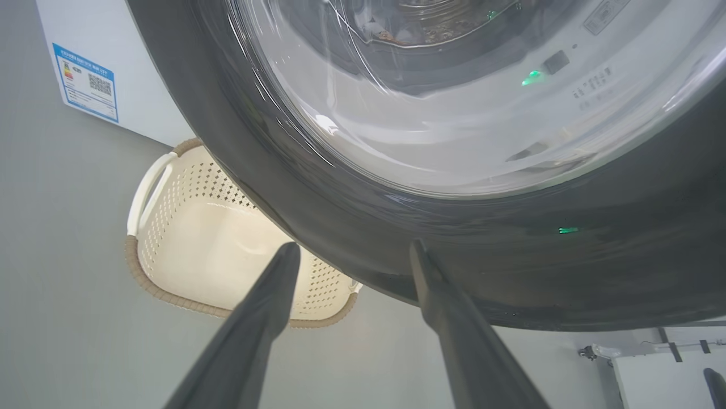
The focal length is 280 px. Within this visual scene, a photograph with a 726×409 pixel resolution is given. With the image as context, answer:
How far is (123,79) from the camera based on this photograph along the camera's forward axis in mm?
319

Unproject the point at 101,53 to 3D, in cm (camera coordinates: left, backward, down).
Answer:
(29.4, -29.0, -16.1)

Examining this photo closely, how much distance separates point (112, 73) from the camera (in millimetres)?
313

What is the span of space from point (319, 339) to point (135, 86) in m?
0.439

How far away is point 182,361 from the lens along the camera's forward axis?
0.330 m

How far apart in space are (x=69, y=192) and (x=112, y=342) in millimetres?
191

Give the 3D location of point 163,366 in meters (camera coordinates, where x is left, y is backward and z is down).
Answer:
(0.240, -0.315, 0.200)

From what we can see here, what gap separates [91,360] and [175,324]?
3.39 inches

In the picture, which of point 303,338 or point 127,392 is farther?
point 303,338

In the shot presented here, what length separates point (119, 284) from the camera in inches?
12.68

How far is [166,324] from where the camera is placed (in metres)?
0.334

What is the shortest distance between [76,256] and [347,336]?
0.392 meters

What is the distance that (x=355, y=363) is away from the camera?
465mm

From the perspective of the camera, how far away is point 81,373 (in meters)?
0.269

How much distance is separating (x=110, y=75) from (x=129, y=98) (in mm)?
34

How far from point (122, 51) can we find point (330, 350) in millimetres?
488

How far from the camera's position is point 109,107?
1.162ft

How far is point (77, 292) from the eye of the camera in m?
0.294

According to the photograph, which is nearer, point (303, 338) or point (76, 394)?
point (76, 394)

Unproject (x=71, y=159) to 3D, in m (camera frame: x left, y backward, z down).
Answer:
(0.379, -0.336, -0.049)
